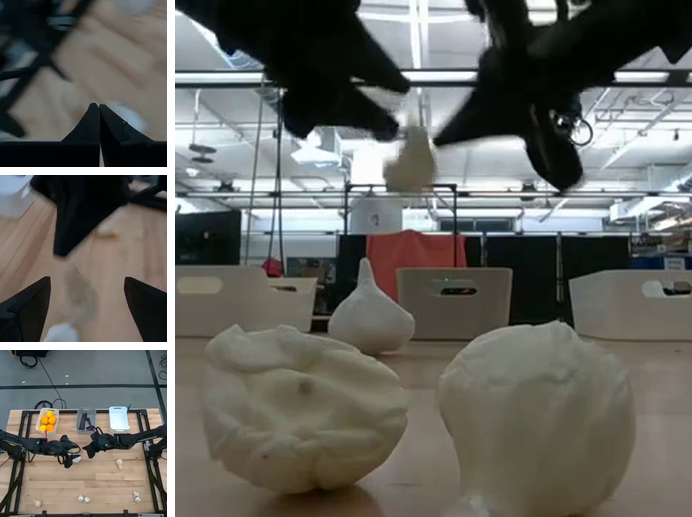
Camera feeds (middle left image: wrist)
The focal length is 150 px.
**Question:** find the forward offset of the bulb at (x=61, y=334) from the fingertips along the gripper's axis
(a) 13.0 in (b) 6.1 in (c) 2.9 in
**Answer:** c

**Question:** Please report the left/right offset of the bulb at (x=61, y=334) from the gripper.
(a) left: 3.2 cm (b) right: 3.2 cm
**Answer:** a

